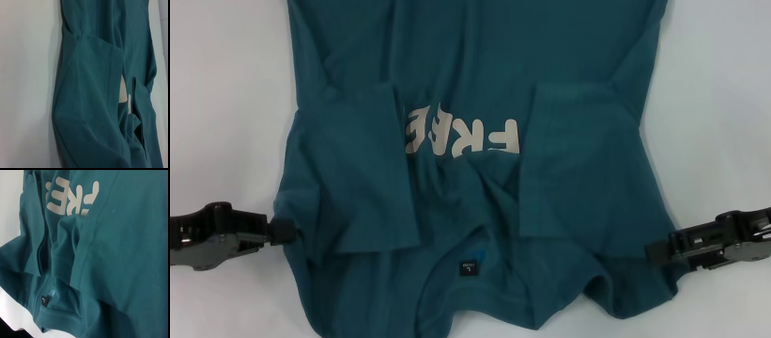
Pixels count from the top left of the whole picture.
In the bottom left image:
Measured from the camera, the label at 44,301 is 31.1 centimetres away.
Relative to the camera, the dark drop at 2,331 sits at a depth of 67.2 centimetres.
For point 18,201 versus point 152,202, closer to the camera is point 152,202.
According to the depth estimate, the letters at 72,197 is 31.9 centimetres from the camera.
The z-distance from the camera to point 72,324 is 29.8 centimetres.
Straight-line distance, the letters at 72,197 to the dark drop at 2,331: 53.8 centimetres.
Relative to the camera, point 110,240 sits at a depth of 24.1 centimetres.
